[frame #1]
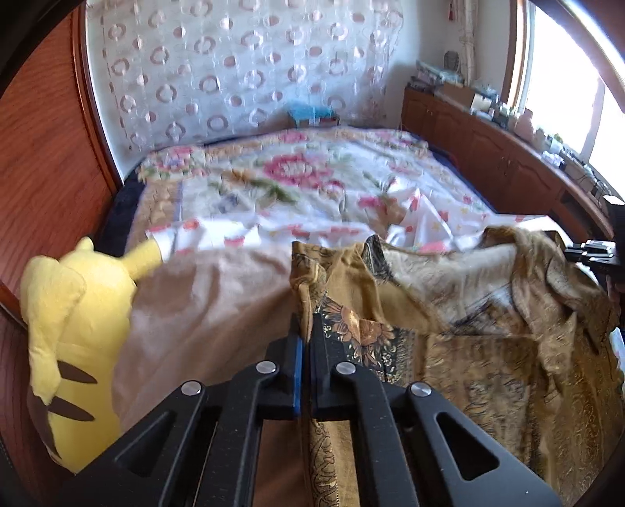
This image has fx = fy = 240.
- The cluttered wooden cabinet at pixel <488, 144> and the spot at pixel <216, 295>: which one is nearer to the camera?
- the spot at pixel <216, 295>
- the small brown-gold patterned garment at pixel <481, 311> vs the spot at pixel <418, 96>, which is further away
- the spot at pixel <418, 96>
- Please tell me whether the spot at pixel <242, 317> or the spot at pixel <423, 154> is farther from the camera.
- the spot at pixel <423, 154>
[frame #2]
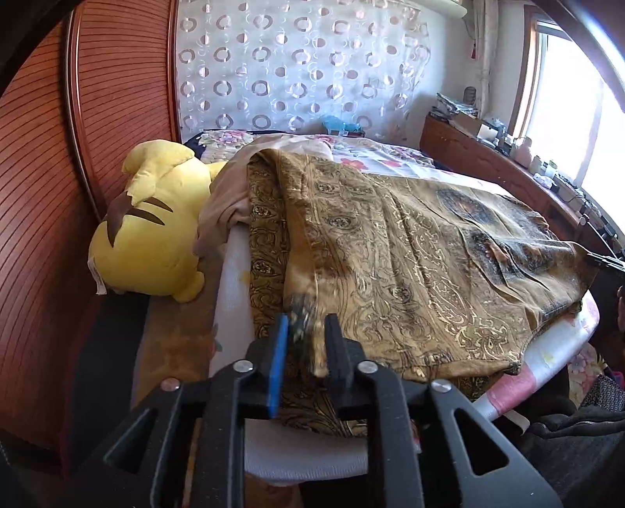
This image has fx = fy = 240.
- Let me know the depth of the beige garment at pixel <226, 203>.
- 25.4 cm
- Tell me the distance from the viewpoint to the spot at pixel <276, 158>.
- 28.0 cm
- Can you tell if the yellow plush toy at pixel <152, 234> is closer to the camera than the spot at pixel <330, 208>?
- no
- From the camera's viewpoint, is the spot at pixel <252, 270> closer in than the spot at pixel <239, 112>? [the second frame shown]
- yes
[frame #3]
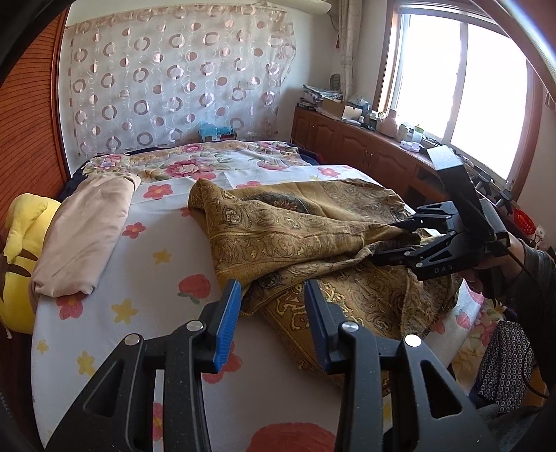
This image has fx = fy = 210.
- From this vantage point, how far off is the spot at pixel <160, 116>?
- 148.1 cm
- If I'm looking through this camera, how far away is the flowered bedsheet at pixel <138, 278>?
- 19.1 cm
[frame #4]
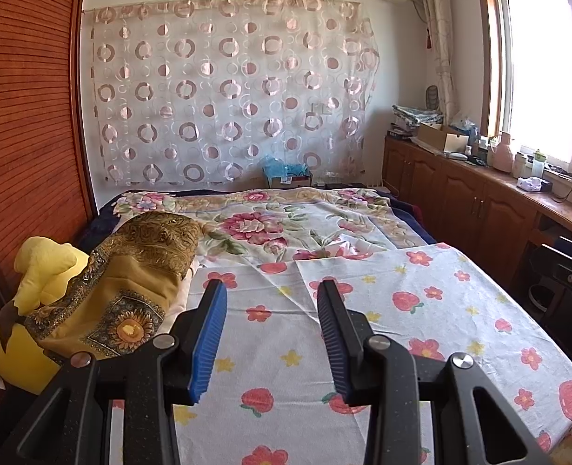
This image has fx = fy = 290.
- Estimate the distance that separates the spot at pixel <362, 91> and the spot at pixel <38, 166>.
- 204.0 cm
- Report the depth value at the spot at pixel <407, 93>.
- 198.4 cm
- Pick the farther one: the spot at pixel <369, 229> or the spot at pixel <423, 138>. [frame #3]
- the spot at pixel <423, 138>
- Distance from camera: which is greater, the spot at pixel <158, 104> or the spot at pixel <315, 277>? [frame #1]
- the spot at pixel <158, 104>
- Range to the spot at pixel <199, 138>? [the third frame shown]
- 176.5 cm
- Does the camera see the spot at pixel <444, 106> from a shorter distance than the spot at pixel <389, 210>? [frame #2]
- no
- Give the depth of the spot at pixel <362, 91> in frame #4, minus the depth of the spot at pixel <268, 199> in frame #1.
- 121.9 cm
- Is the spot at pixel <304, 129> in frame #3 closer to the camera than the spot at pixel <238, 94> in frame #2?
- no
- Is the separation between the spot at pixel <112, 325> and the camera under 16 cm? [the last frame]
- no
